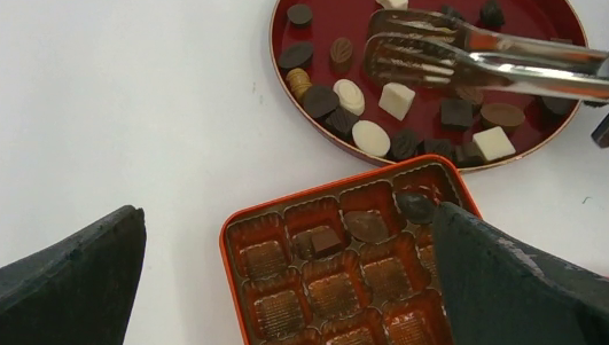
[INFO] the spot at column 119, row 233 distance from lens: 13 centimetres
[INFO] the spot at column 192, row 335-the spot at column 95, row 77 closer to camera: the spot at column 192, row 335
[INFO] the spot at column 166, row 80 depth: 48 centimetres
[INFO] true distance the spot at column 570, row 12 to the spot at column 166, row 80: 40 centimetres
